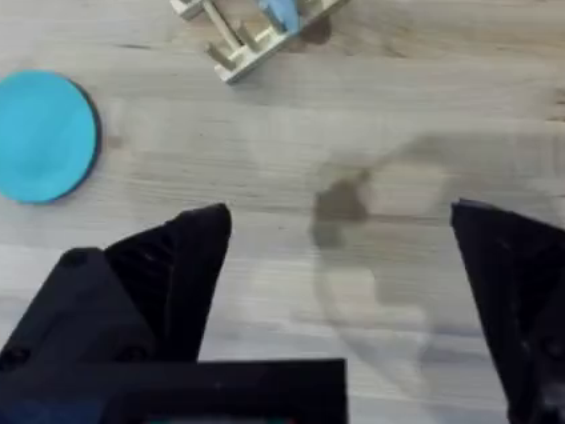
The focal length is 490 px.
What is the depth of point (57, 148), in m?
0.426
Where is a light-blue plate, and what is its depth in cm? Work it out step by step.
Position in the image: (33, 136)
Opposite edges: (35, 71), (35, 202)
Size in the image = 202 - 71 = 131 px
True size: about 11.5 cm
Distance from the camera = focal length * true size / size in the image = 490 * 11.5 / 131 = 43.0 cm
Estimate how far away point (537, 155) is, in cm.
39.4
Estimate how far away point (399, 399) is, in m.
0.402
